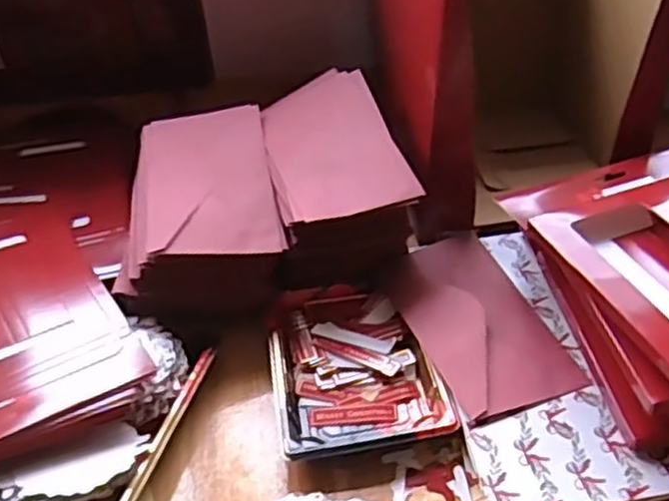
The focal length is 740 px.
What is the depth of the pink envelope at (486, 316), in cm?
53.4
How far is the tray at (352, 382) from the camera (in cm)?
51.7
